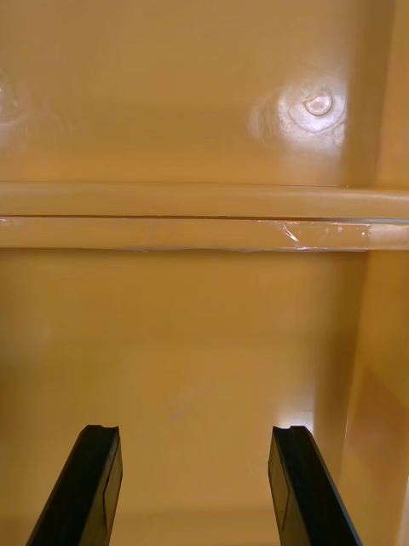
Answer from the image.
Which is closer to where the photo was taken from, pixel (55, 21) or pixel (312, 414)? Answer in a sentence. Answer: The nearer to the camera, of pixel (55, 21) and pixel (312, 414), is pixel (55, 21).
In this picture, how far from the camera is the bare bin floor at (204, 358)? Answer in a sentence. Answer: The distance from the camera to the bare bin floor at (204, 358) is 257 mm.
Please tell me the depth of pixel (348, 85) as seen from the camera. Answer in a sentence. Answer: Pixel (348, 85) appears at a camera distance of 225 mm.
Figure out whether pixel (93, 381) or pixel (50, 155) is nearer the camera. Answer in a sentence. Answer: Between pixel (50, 155) and pixel (93, 381), the one that comes first in depth is pixel (50, 155).
